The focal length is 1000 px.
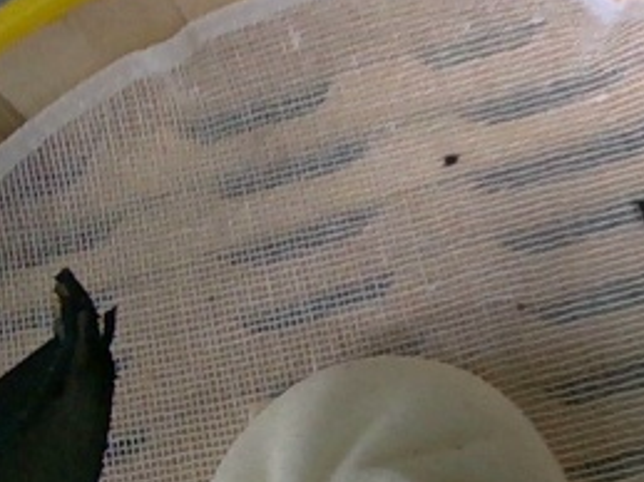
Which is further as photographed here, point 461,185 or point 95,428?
point 461,185

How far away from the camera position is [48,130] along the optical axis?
18.4cm

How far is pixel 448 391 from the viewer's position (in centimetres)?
14.6

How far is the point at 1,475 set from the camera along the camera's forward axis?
0.08 metres

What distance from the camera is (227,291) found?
183 mm

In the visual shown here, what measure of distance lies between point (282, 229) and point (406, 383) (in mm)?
48

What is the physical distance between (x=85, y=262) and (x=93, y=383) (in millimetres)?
93

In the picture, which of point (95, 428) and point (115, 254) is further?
point (115, 254)

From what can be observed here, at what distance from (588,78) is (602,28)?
0.035 ft

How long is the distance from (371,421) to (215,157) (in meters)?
0.07

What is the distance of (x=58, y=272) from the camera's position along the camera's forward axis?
7.41 inches

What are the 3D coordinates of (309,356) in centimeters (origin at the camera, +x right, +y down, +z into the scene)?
(-0.2, 2.0, 17.7)

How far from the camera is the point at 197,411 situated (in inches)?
6.99

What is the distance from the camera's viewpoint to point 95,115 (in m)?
0.19

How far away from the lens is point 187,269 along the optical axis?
186mm

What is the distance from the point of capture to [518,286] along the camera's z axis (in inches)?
6.87

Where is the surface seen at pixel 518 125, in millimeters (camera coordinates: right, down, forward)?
(37, -22, 183)

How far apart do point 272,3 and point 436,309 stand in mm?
63

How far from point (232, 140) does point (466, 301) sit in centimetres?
5.4

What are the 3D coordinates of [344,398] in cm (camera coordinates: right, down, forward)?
(0.4, 2.3, 14.8)
